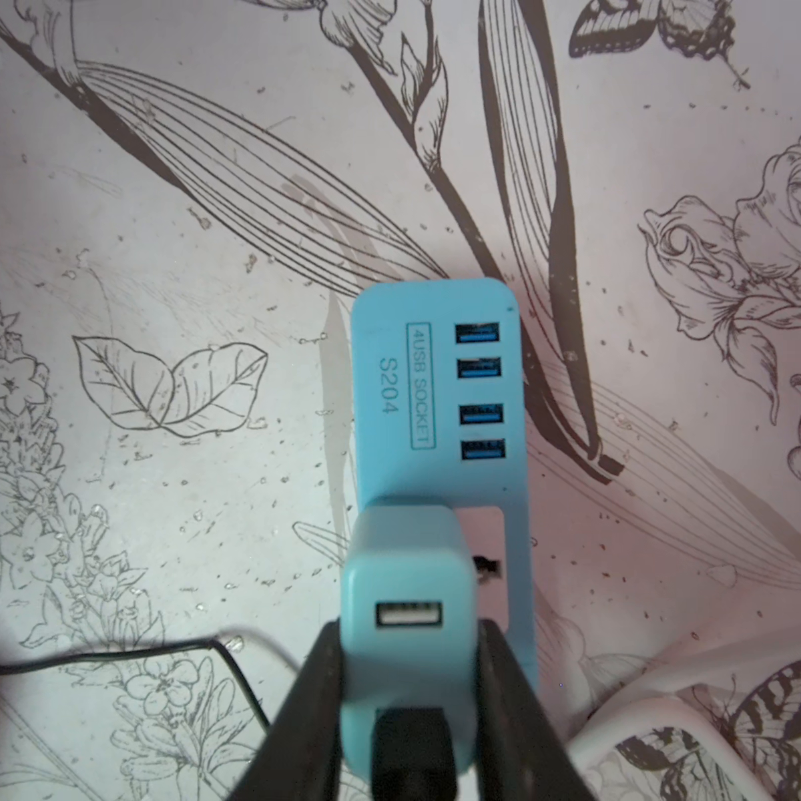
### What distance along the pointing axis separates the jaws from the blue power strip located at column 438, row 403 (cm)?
Approximately 5.1 cm.

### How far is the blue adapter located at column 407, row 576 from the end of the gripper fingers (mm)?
Approximately 22 mm.

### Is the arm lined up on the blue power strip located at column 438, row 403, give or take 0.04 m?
Yes.

